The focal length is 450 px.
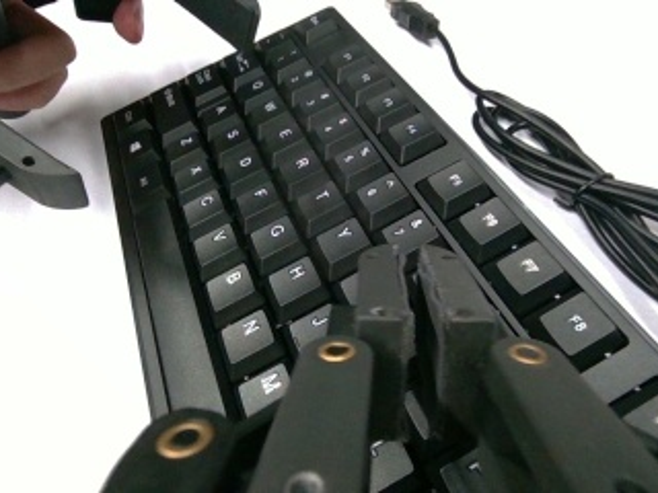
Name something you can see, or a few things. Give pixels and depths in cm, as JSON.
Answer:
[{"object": "keyboard", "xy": [266, 194], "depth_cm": 16.3}]

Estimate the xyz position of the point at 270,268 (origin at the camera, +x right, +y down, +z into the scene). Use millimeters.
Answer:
(-18, 7, 145)

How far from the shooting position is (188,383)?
0.133m

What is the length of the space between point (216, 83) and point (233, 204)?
7.5cm

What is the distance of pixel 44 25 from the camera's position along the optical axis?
20.6 cm

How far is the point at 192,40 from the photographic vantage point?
0.891 feet

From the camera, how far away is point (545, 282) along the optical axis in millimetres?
116

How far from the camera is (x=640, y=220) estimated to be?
0.136 metres

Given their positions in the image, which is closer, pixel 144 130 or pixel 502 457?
pixel 502 457

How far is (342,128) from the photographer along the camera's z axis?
0.557 feet

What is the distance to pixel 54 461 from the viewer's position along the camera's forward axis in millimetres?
148

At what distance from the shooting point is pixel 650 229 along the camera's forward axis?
0.137 m

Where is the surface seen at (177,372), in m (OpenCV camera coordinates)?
(-0.044, 0.037, 0.136)

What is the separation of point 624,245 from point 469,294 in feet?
0.294

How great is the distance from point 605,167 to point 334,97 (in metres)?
0.107

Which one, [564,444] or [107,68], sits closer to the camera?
[564,444]

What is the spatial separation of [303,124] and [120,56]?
166 millimetres

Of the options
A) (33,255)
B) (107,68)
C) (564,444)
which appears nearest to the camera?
(564,444)
